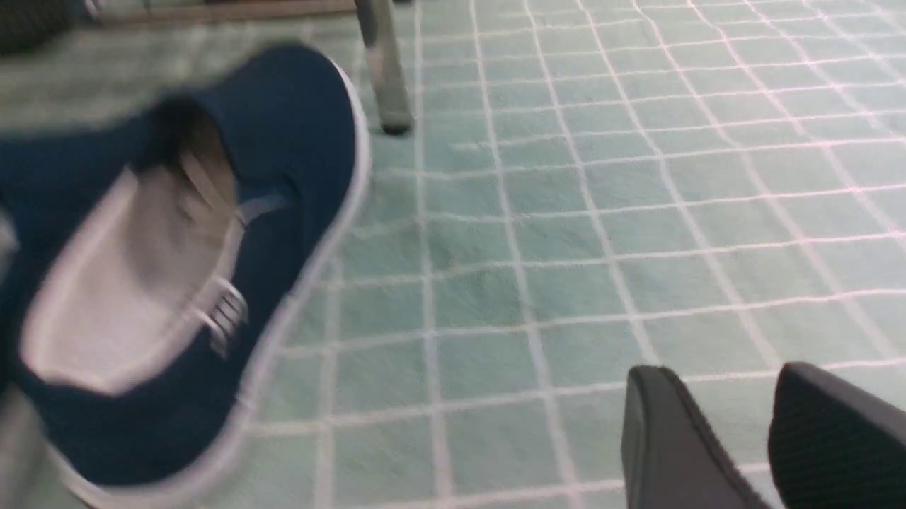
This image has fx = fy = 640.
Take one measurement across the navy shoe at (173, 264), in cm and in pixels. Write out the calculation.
Actual size ~ 10.6 cm
Opposite edges: (84, 221), (292, 322)
Size in the image = sqrt((292 - 84)**2 + (322 - 221)**2) = 231 px
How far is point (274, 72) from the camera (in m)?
0.34
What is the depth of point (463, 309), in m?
0.34
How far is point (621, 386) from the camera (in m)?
0.29
